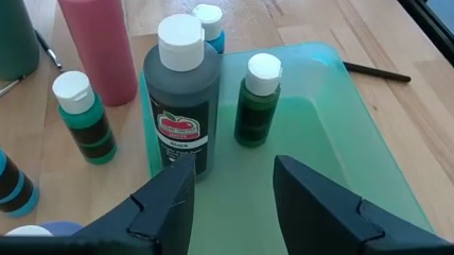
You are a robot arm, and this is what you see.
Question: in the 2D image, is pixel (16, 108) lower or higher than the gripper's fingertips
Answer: Higher

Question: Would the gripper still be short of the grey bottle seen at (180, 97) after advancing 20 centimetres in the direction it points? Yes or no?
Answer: No

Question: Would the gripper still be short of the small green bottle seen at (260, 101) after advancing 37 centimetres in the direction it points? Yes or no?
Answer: No

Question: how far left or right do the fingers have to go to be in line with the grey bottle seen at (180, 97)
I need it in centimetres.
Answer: 2.3 centimetres to the left

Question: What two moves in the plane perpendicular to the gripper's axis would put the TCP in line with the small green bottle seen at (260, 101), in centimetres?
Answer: 3.7 centimetres to the right, then 3.4 centimetres down

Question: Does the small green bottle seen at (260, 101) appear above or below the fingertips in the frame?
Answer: Above

